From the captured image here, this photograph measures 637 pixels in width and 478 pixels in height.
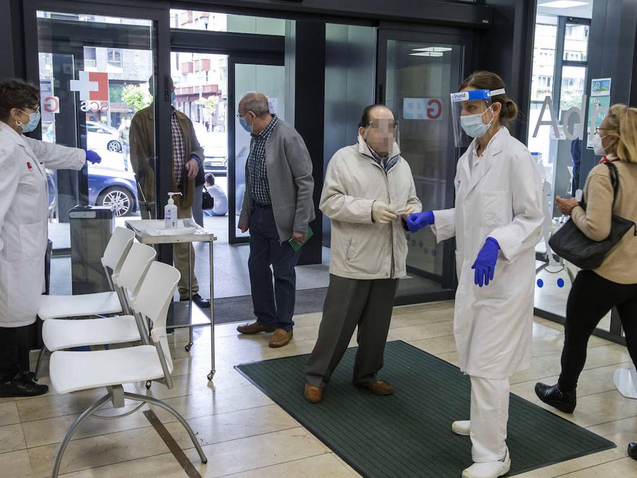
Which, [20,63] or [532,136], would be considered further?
[532,136]

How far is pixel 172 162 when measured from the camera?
4949mm

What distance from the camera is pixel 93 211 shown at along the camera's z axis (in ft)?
14.5

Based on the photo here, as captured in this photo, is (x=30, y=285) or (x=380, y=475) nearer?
(x=380, y=475)

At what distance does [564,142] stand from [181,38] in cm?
403

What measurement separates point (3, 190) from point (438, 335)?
293 centimetres

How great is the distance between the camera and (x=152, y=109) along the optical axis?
4.51m

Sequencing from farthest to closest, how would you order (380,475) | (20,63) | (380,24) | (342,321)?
(380,24) > (20,63) > (342,321) > (380,475)

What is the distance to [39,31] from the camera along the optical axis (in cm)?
410

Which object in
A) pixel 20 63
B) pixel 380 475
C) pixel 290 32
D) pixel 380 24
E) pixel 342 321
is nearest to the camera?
pixel 380 475

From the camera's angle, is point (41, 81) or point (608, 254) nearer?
point (608, 254)

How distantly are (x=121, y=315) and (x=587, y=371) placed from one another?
2.73 m

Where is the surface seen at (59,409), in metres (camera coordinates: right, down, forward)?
(-1.29, 0.85, 3.37)

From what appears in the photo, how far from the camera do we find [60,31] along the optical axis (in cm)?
415

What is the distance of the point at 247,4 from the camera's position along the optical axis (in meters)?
4.52

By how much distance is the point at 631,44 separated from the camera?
173 inches

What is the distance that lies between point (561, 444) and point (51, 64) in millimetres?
3576

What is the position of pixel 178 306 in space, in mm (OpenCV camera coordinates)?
(-996, 480, 4828)

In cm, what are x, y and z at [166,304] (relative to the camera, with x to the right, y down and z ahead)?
(-59, 26, 265)

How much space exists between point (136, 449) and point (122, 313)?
89 centimetres

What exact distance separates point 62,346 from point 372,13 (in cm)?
328

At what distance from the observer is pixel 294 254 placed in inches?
174

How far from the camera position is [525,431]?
322 centimetres
